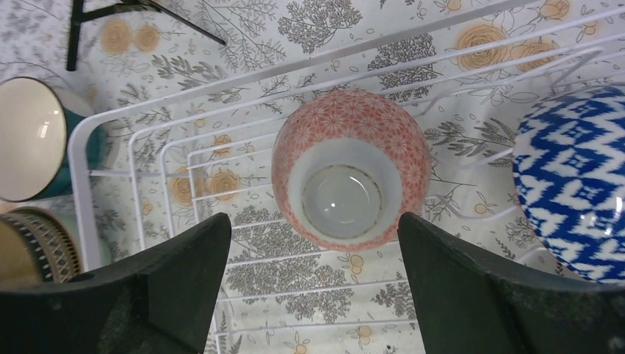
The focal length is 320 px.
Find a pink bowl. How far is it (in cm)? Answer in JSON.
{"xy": [350, 161], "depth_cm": 17.8}
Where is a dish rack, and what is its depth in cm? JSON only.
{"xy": [580, 54], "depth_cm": 23.6}
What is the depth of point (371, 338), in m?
0.269
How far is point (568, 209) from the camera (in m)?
0.153
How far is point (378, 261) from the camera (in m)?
0.269
